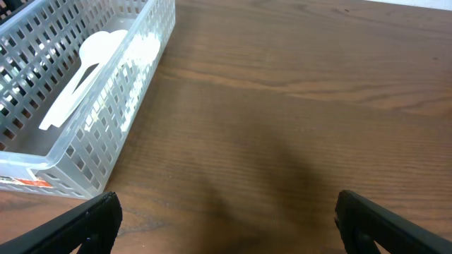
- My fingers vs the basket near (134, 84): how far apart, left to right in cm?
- 9.3 cm to the left
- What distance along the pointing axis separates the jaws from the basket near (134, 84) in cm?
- 15.9 cm
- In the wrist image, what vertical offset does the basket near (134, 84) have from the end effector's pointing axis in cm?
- 1.3 cm up
